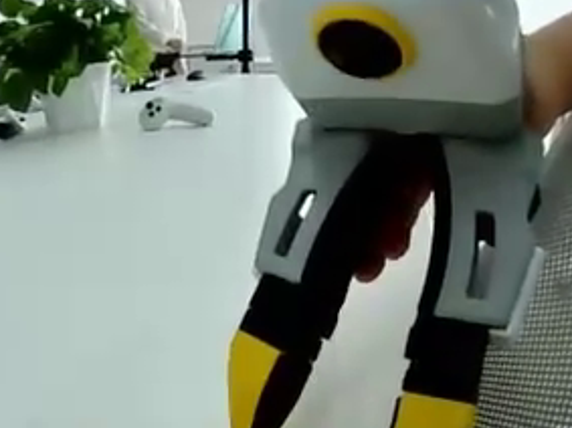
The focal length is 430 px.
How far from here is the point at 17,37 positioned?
1.954 ft

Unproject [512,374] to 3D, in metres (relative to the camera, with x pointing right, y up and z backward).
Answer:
(0.117, -0.078, -0.186)

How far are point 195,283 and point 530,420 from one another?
20.6 cm

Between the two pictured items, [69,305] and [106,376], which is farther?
[69,305]

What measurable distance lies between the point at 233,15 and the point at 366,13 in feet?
7.291

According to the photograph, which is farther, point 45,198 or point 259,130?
point 259,130

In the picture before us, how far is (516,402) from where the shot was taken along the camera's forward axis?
0.567 feet

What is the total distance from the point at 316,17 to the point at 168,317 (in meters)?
0.181

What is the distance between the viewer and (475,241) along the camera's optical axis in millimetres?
118

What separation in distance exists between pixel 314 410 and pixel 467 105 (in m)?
0.135

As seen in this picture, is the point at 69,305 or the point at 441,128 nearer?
the point at 441,128

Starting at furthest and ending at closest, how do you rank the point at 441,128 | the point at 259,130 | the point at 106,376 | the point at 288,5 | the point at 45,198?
the point at 259,130
the point at 45,198
the point at 106,376
the point at 441,128
the point at 288,5

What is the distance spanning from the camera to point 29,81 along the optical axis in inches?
25.71

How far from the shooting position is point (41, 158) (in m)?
0.580

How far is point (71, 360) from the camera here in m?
0.190

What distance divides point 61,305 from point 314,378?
16.1 cm

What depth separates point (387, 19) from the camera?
0.094 m

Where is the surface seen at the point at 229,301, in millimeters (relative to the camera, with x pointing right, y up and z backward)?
(-33, -50, -243)

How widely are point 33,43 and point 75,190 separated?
1.333ft

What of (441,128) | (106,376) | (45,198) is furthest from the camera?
(45,198)

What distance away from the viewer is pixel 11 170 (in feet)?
1.734

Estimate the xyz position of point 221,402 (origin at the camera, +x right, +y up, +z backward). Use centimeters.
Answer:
(-2.9, -8.1, -17.1)

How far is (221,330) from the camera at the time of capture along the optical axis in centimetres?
21.9
